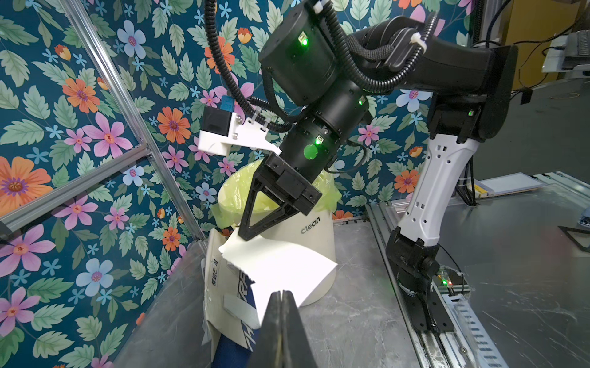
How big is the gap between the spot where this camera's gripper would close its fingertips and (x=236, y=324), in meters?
0.30

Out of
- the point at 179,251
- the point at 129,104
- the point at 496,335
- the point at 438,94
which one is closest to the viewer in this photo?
the point at 438,94

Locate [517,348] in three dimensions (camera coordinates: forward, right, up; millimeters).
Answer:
(365, 414, -271)

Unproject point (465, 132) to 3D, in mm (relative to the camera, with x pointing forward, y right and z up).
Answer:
(318, 279, 77)

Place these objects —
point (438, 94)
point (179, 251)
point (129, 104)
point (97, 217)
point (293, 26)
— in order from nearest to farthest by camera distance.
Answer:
point (293, 26), point (438, 94), point (97, 217), point (129, 104), point (179, 251)

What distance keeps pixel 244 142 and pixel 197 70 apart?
0.53 metres

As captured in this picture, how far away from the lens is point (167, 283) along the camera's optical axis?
28.21 inches

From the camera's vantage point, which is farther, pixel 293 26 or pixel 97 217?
pixel 97 217

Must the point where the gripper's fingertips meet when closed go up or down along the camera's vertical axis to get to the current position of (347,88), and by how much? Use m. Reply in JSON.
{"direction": "up", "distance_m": 0.144}

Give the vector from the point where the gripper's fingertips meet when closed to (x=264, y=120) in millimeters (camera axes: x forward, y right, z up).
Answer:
(126, -23, 116)

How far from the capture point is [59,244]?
47.9 centimetres

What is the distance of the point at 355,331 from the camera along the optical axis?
0.45m

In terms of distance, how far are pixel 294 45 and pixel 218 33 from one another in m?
0.53

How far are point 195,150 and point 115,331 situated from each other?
539 mm

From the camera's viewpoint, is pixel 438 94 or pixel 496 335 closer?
pixel 438 94

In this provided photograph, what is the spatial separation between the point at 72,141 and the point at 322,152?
68.2 cm

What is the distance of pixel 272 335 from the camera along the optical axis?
0.07 m

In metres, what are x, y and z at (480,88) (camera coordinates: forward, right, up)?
(0.293, 0.278, 0.129)

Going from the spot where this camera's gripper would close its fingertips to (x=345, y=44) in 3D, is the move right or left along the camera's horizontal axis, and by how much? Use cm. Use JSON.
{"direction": "right", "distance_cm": 5.4}

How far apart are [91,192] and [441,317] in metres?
0.89

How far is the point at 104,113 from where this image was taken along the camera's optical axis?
2.055ft

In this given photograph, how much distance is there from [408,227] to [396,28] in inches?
12.70

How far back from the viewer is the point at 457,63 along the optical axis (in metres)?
0.26

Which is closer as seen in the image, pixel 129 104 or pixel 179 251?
pixel 129 104

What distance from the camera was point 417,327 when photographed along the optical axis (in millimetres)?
420

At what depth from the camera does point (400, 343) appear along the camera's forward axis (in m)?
0.42

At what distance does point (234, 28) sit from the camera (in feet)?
1.84
